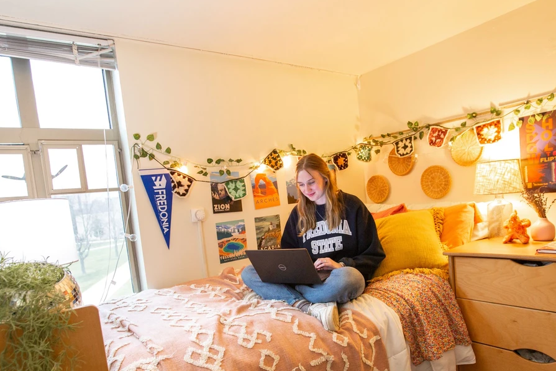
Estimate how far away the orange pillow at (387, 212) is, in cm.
249.2
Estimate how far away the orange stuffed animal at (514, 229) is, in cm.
181.2
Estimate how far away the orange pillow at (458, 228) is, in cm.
215.2
